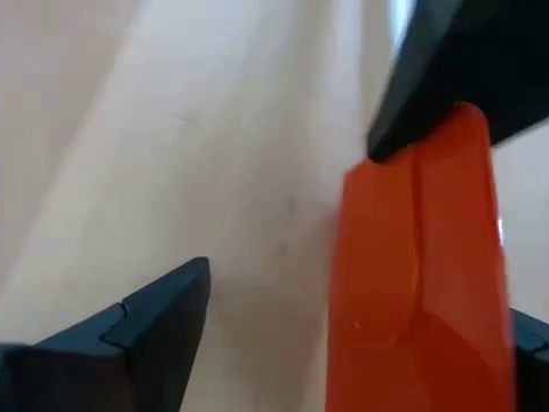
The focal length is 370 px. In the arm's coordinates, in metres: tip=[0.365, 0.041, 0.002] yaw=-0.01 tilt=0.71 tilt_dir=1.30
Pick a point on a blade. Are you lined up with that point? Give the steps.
Blade: pixel (415, 285)
Spot straight below the gripper: (290, 278)
Error right in the picture ~ 0.012 m
Error up in the picture ~ -0.008 m
Picture right, in the arm's axes = (cos(yaw), sin(yaw)) = (cos(-0.01), sin(-0.01)) = (1.000, -0.010)
Picture up, in the arm's axes = (-sin(yaw), cos(yaw)) = (0.010, 1.000)
Move = error right * picture right + error up * picture up = 0.012 * (1.000, -0.010) + (-0.008) * (0.010, 1.000) = (0.012, -0.008) m
New position = tip + move = (0.365, 0.041) + (0.012, -0.008) = (0.377, 0.033) m
Length of the move = sqrt(0.012**2 + (-0.008)**2) = 0.014 m
Lined up (within 0.02 m)? 0.014 < 0.02, so yes
